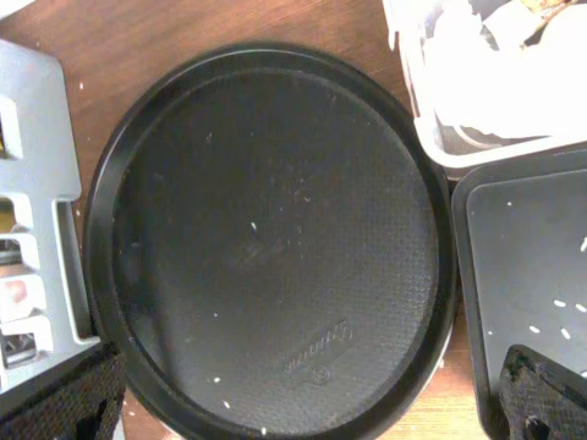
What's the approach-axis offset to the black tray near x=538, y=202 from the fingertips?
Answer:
approx. 18.3 centimetres
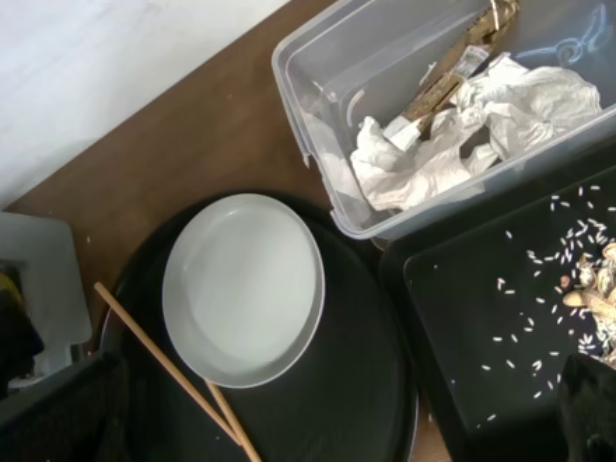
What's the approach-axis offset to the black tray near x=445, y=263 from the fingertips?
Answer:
approx. 26.2 centimetres
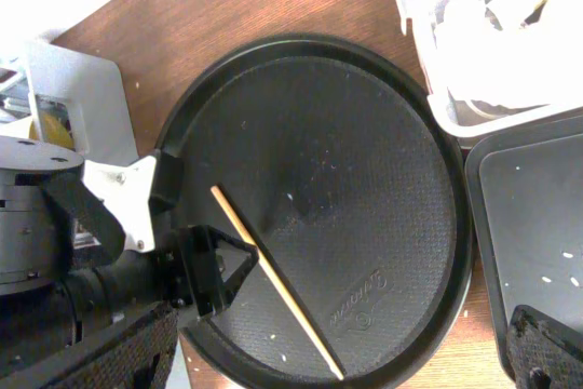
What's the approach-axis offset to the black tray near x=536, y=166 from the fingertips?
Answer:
approx. 18.5 centimetres
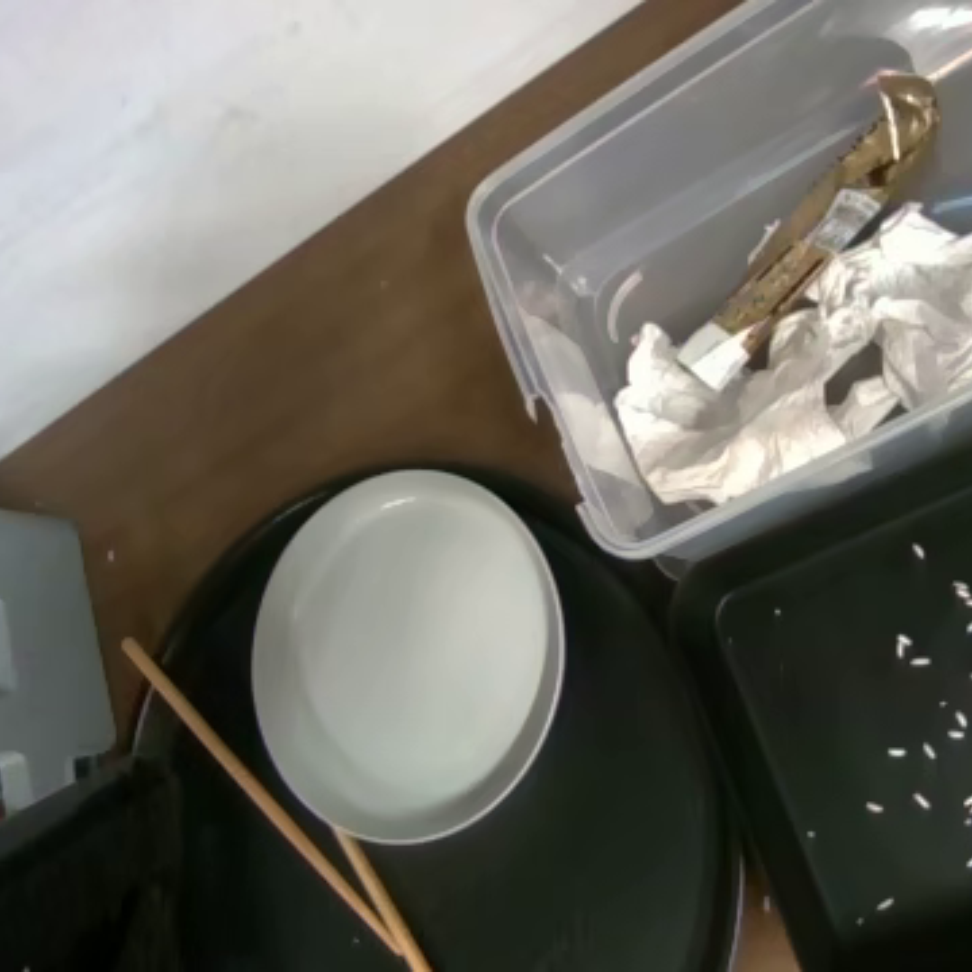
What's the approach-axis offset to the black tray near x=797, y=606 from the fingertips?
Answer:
approx. 26.1 centimetres
